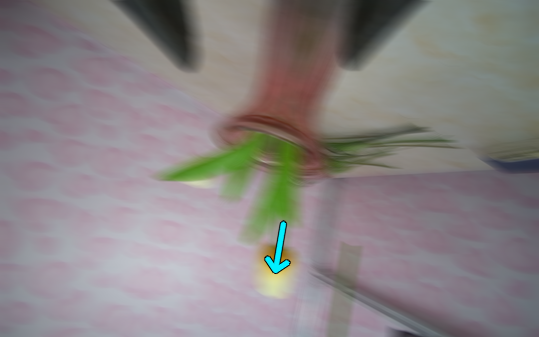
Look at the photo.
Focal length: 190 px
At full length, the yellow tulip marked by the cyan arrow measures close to 45mm.
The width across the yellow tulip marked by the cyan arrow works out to 31mm.
